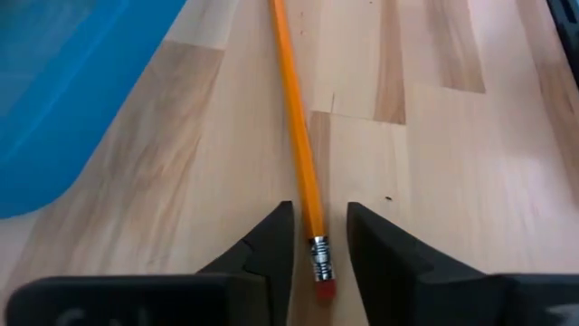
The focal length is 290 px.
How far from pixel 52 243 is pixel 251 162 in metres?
0.057

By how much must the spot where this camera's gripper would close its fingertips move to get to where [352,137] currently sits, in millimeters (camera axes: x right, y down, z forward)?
(9, -28, -16)

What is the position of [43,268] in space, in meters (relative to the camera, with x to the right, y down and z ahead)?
(-0.064, 0.026, 0.074)

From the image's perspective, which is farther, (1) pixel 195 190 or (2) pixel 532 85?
(2) pixel 532 85

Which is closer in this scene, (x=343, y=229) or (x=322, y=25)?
(x=343, y=229)

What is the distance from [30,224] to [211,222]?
4.8 cm

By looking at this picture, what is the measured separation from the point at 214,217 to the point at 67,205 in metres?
0.041

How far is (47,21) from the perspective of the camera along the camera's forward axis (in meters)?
0.098

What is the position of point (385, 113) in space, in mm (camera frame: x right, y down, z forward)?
(31, -17, 98)

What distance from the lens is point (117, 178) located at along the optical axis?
3.32 inches

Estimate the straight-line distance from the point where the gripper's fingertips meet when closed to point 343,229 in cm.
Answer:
2.7

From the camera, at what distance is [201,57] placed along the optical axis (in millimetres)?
102

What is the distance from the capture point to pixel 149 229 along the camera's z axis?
0.081 metres

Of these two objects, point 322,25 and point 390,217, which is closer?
point 390,217

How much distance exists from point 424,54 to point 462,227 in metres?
0.065

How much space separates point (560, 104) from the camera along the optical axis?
0.106 meters

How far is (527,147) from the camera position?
97 mm

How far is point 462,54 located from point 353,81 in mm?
46

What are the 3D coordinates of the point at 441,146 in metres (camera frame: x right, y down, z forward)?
(0.049, -0.006, 0.094)

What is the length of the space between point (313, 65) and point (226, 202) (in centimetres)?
5.6

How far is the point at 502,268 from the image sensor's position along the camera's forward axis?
3.27 inches

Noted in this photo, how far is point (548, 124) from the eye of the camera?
101mm

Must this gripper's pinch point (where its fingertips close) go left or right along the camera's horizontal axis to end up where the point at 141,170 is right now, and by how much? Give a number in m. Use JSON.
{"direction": "left", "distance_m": 0.054}

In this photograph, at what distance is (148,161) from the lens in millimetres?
87
